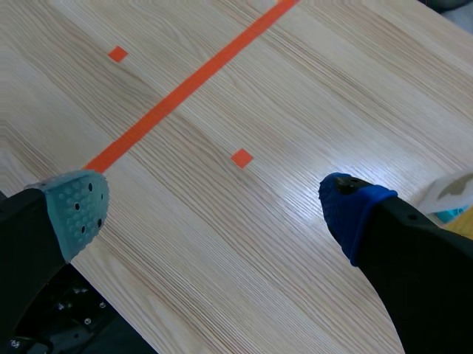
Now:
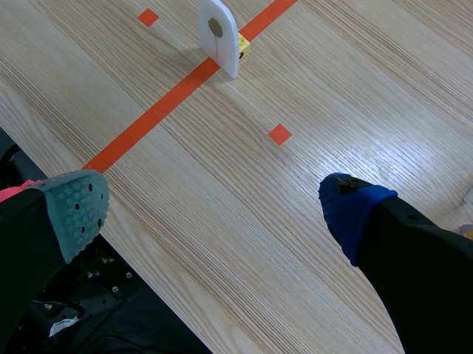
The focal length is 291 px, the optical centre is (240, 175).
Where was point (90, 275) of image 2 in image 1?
[61, 307]
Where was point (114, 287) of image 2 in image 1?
[86, 320]
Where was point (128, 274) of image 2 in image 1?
[101, 304]
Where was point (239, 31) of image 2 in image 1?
[204, 65]
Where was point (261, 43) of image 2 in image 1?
[224, 76]
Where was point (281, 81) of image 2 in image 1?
[242, 109]
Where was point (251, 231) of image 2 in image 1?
[217, 251]
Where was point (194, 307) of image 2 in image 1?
[161, 329]
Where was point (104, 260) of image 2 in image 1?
[76, 291]
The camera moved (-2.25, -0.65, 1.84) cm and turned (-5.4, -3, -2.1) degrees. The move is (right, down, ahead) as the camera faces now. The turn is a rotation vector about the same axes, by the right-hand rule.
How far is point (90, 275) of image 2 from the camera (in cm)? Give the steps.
Match in image 1: (61, 307)
Lens distortion: small
Without the rotation = (61, 307) rotated by (5.4, 3, 2.1) degrees = (83, 266)
Parallax in y = 266 - 275 = -9 px, too small to triangulate
Estimated depth ≈ 44.9 cm
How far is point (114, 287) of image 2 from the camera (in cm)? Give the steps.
Match in image 1: (86, 320)
Lens distortion: small
Without the rotation = (86, 320) rotated by (5.4, 3, 2.1) degrees = (106, 279)
Parallax in x = 106 - 114 = -8 px, too small to triangulate
Estimated depth ≈ 47.5 cm
